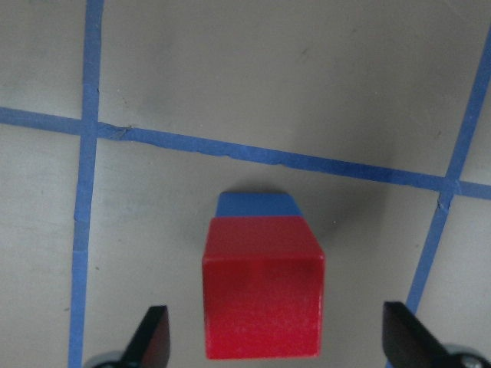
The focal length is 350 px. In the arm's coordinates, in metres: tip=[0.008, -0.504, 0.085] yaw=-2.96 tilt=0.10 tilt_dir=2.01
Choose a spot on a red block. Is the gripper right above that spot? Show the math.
Red block: at (262, 287)
Spot straight below the gripper: (274, 314)
Gap right in the picture ~ -0.006 m
Gap up in the picture ~ 0.019 m
Picture right, in the arm's axes = (cos(yaw), sin(yaw)) = (cos(-2.96), sin(-2.96)) = (-0.984, -0.181)
Picture up, in the arm's axes = (-sin(yaw), cos(yaw)) = (0.181, -0.984)
Move = gap right * picture right + gap up * picture up = -0.006 * (-0.984, -0.181) + 0.019 * (0.181, -0.984) = (0.009, -0.018) m
Goal = tip + move = (0.008, -0.504) + (0.009, -0.018) = (0.017, -0.522) m
Length of the move = sqrt(0.009**2 + (-0.018)**2) = 0.02012 m
Lined up (within 0.02 m)? 0.02012 >= 0.02, so no
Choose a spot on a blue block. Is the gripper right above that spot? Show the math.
Blue block: at (256, 203)
Spot straight below the gripper: (274, 314)
Gap right in the picture ~ -0.004 m
Gap up in the picture ~ 0.036 m
Picture right, in the arm's axes = (cos(yaw), sin(yaw)) = (cos(-2.96), sin(-2.96)) = (-0.984, -0.181)
Picture up, in the arm's axes = (-sin(yaw), cos(yaw)) = (0.181, -0.984)
Move = gap right * picture right + gap up * picture up = -0.004 * (-0.984, -0.181) + 0.036 * (0.181, -0.984) = (0.010, -0.035) m
Goal = tip + move = (0.008, -0.504) + (0.010, -0.035) = (0.018, -0.539) m
Length of the move = sqrt(0.010**2 + (-0.035)**2) = 0.036 m
Lined up (within 0.02 m)? 0.036 >= 0.02, so no
